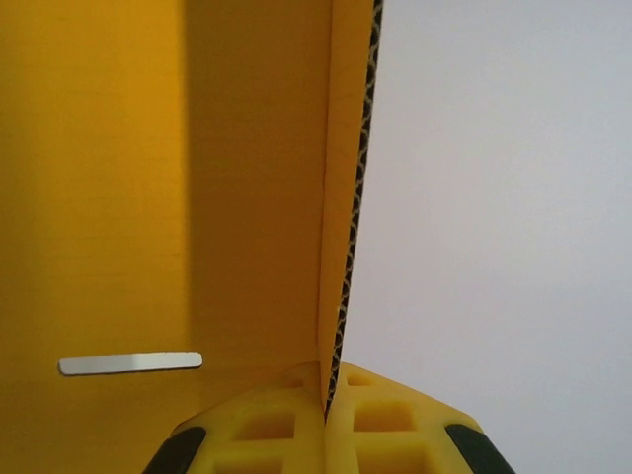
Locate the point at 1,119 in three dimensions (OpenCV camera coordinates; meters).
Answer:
(-0.070, -0.026, 0.084)

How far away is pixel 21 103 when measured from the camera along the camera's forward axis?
0.275ft

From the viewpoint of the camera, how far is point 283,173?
0.10 m

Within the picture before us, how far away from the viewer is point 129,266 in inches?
3.90

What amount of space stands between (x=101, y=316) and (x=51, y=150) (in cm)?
4.3

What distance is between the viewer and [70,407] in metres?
0.11

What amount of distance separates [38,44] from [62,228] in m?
0.04

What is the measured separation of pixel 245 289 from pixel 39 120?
63 mm

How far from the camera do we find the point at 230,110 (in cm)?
9.4

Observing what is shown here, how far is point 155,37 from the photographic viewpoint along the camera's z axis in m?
0.09

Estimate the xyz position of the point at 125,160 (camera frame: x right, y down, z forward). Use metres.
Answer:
(-0.046, -0.018, 0.092)

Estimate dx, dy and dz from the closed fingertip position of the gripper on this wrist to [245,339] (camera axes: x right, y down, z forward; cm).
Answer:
(-2.2, -0.6, 1.6)

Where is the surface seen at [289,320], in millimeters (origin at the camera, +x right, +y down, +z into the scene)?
(-8, 24, 110)

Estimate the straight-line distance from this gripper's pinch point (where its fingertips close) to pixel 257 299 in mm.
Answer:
29

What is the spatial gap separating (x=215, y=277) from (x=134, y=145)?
0.04m

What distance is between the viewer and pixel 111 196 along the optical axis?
93mm

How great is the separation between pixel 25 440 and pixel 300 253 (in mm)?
91

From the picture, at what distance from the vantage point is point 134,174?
93 mm

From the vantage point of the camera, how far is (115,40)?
8.5 centimetres

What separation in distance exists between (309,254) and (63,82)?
0.231 feet
